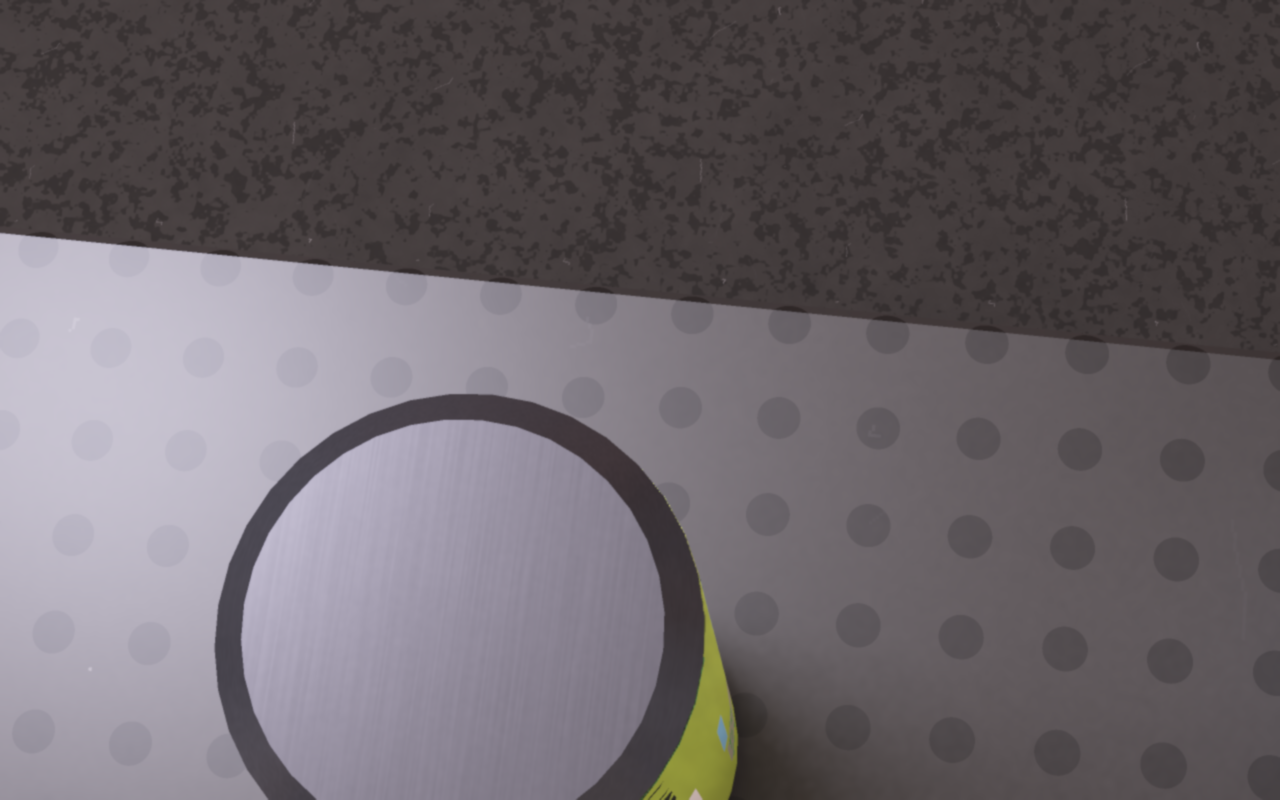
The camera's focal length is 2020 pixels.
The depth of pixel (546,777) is 8.2 in.
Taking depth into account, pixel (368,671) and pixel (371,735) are 0.3 in apart.
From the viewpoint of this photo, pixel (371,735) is 8.3 in away.
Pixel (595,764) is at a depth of 8.2 in.
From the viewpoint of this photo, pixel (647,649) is 8.3 in away.
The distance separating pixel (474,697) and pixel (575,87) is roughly 34.8 in.
